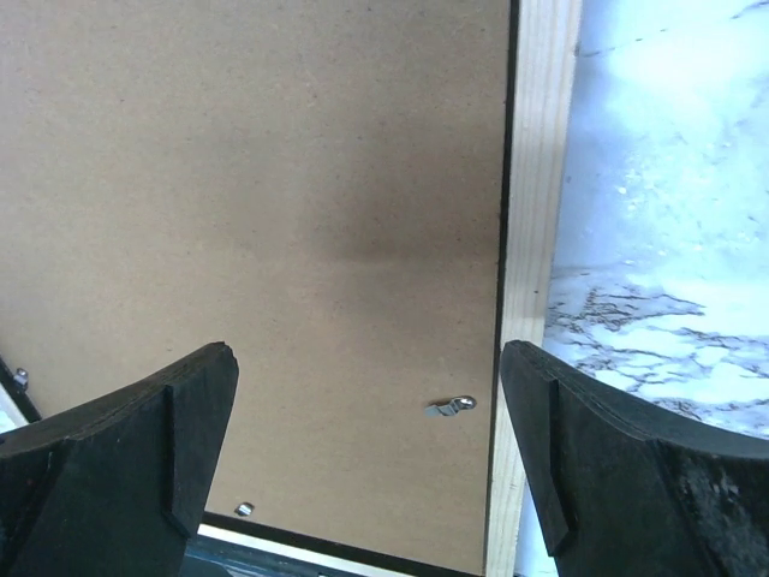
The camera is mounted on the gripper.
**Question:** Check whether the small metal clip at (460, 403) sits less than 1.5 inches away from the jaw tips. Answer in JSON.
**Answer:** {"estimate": false}

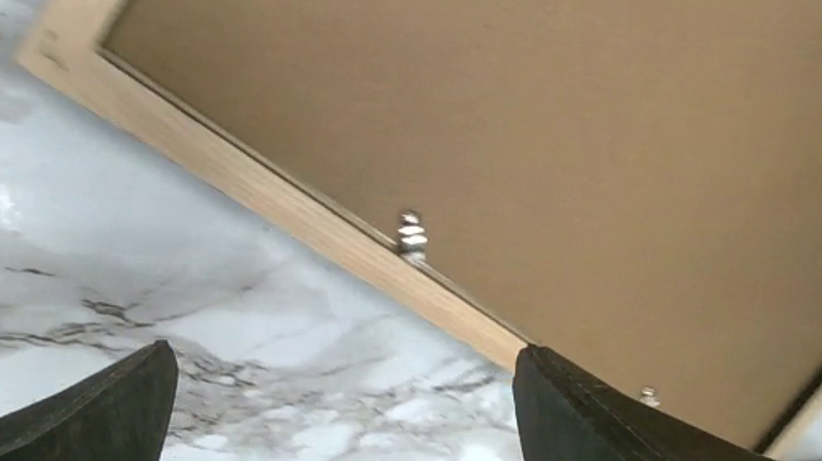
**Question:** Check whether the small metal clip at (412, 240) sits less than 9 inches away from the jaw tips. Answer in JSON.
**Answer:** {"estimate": true}

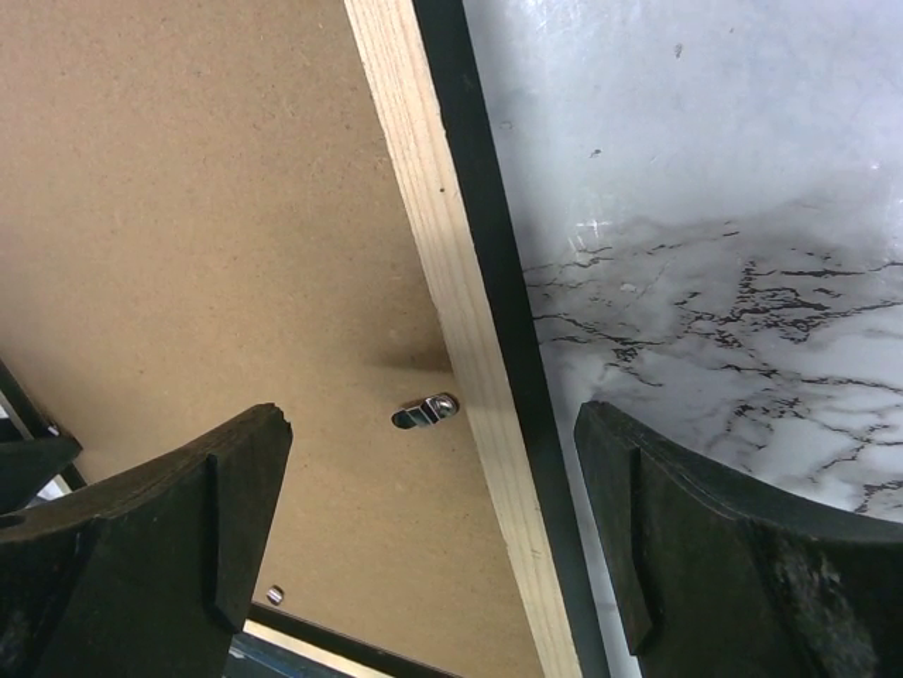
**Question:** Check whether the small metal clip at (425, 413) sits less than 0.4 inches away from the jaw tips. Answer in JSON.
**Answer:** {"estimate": false}

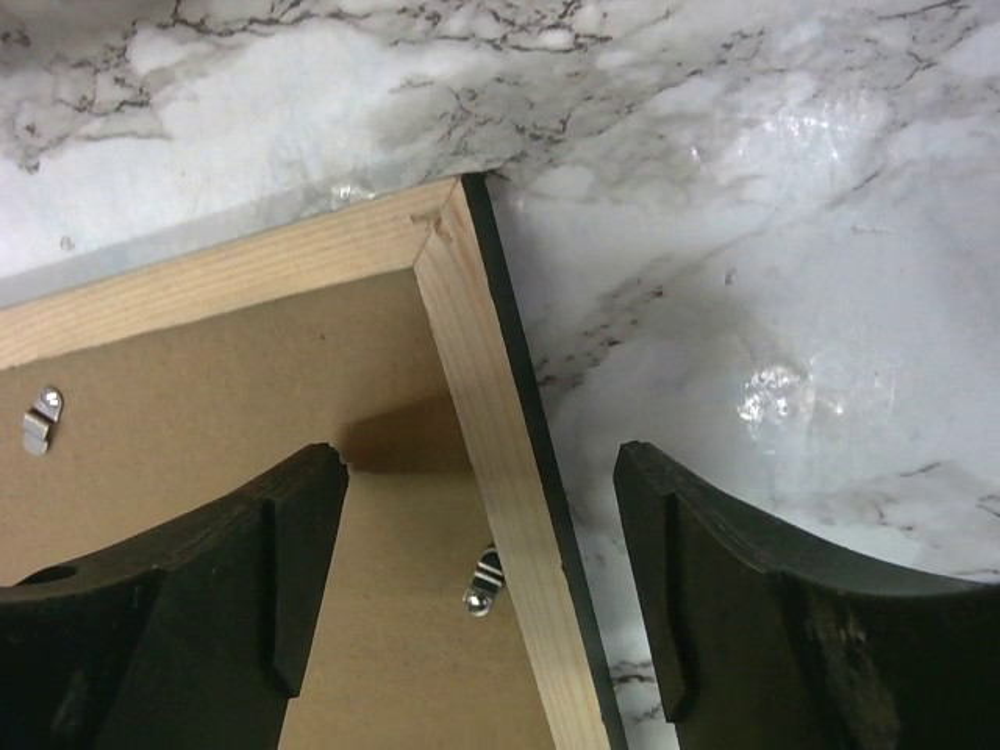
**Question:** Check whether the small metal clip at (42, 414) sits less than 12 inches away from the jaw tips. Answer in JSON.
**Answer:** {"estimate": true}

